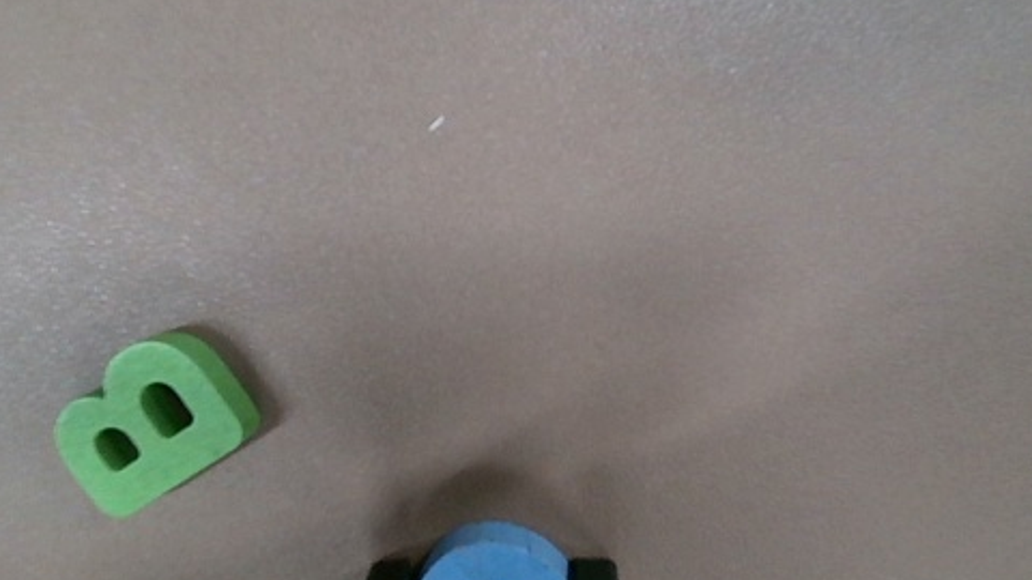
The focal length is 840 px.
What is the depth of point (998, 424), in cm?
15.0
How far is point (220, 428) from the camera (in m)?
0.143
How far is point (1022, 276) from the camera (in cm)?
14.5
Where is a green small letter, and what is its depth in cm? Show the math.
Pixel: (170, 411)
Edge pixels: (71, 472), (227, 368)
Span in pixels = sqrt((227 - 71)^2 + (472 - 368)^2) = 187 px
Actual span: about 3.4 cm
Depth = focal length * actual span / span in pixels = 840 * 3.4 / 187 = 15.3 cm
